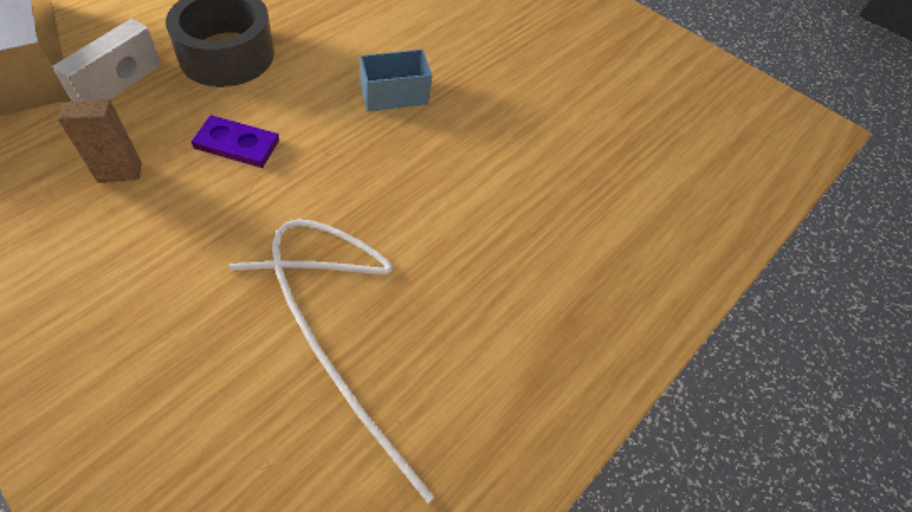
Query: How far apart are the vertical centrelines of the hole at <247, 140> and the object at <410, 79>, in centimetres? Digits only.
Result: 16.0
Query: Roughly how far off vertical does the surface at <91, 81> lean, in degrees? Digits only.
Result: 0
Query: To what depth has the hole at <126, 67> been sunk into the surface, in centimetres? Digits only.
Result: 1.4
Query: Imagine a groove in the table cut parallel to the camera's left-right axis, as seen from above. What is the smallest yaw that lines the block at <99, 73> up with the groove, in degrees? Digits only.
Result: 58
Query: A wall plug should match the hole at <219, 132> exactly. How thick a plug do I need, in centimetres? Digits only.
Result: 1.9
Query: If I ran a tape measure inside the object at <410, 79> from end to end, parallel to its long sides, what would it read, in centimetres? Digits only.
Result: 6.2
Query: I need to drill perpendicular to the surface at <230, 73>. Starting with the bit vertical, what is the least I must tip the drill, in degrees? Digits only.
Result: 90
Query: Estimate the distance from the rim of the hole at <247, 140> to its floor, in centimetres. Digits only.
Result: 0.5
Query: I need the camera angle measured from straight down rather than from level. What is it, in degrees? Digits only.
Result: 32
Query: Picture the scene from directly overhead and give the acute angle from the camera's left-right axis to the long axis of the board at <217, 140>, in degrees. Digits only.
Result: 15
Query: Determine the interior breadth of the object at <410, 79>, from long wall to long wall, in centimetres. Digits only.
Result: 3.7
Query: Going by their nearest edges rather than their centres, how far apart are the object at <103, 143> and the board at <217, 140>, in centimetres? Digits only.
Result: 4.8
